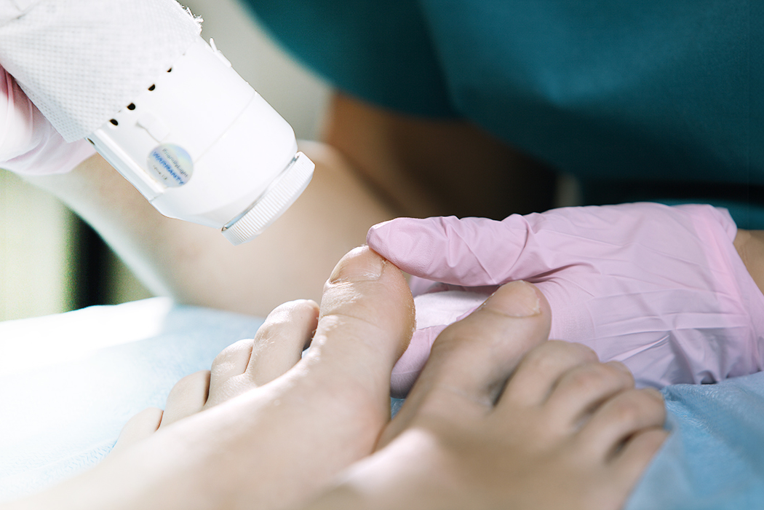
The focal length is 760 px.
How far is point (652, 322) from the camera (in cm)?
33.0
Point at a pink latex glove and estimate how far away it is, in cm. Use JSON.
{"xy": [601, 285], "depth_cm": 32.9}
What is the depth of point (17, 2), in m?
0.263
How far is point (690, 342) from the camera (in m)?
0.333
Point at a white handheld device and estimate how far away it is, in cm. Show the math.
Position in the image: (206, 148)
Edges: (131, 101), (294, 198)
Apparent size = √((294 − 131)² + (198 − 101)²) = 190 px
Real size ≈ 6.9 cm
Distance from the camera = focal length × real size / apparent size = 760 × 6.9 / 190 = 27.6 cm
